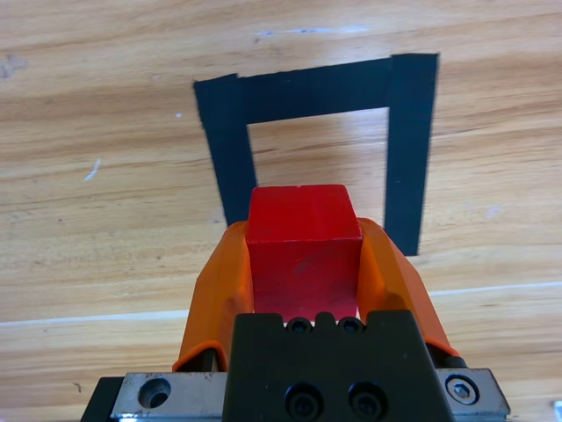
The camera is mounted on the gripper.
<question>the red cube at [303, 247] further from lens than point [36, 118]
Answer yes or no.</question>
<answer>No</answer>
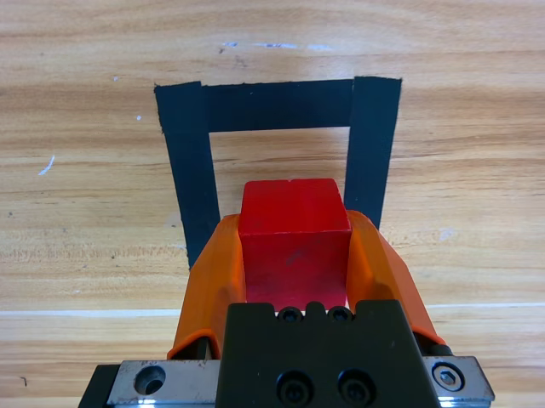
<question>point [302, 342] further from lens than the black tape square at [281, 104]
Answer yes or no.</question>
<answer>No</answer>
